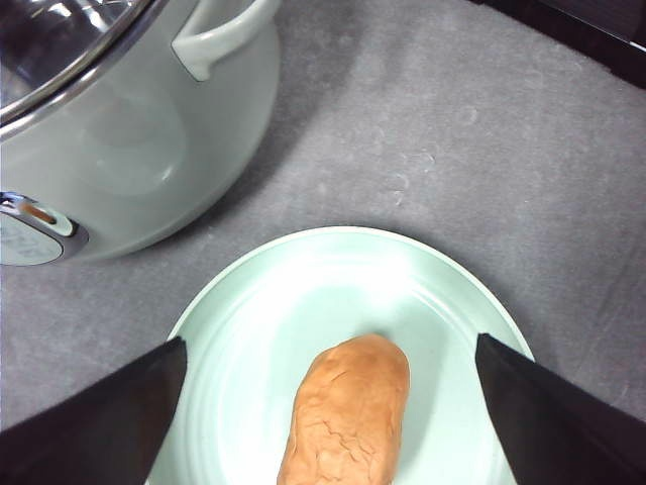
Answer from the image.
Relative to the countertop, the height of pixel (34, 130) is 5.1 in.
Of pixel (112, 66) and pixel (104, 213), pixel (112, 66) is higher.
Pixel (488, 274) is 0.0 in above the countertop.
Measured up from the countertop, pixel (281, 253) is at 0.8 in.
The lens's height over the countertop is 10.3 in.
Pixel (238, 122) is 2.3 in above the countertop.
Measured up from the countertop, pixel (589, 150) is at 0.0 in.
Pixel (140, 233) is 1.7 in above the countertop.
